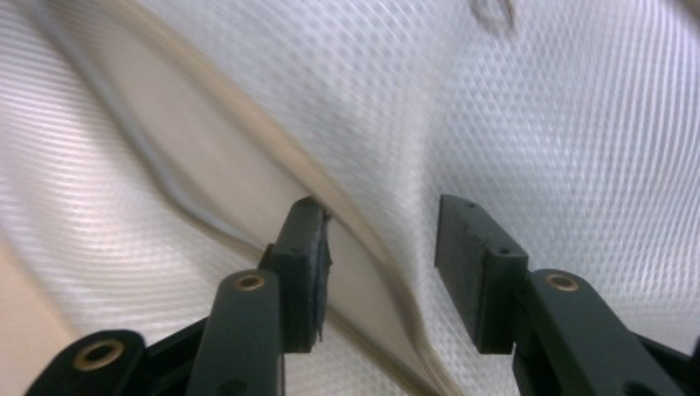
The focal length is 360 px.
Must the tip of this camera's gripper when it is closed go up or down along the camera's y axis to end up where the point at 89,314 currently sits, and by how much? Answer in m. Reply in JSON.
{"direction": "down", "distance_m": 0.033}

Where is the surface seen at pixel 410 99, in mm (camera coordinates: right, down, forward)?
(17, -27, 99)

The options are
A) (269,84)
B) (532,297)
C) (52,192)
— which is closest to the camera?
(532,297)

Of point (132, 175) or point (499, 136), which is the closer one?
point (499, 136)

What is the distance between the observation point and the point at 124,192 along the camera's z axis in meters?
0.150

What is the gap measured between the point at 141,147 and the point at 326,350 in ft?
0.377

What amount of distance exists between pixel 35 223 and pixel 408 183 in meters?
0.144

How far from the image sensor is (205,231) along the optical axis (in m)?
0.154

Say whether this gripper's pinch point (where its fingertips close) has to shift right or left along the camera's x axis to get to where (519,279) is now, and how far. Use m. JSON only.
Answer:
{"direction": "right", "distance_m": 0.026}

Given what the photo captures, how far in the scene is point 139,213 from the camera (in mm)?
150

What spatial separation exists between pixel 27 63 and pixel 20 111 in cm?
2.2

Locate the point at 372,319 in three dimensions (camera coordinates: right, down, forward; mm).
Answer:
(8, 43, 125)

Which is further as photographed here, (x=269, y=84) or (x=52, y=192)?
(x=52, y=192)

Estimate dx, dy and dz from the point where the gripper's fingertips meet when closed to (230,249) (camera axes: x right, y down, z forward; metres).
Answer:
(-0.059, 0.016, 0.039)

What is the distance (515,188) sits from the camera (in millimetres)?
108

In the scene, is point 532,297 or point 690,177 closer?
point 532,297

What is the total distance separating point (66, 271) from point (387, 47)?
0.145 m

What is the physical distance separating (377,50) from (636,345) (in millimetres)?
78

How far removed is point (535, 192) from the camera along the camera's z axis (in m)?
0.108

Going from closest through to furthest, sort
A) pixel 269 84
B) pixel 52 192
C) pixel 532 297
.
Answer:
pixel 532 297 → pixel 269 84 → pixel 52 192

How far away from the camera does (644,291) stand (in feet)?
0.379

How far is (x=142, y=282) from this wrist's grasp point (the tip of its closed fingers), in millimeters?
100

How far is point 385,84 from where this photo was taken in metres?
0.092

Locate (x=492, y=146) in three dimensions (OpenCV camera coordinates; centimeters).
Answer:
(4.2, -1.5, 10.5)

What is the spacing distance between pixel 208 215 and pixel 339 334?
0.075 m

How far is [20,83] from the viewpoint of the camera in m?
0.149

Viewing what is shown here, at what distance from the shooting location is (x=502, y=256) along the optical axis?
0.072 metres
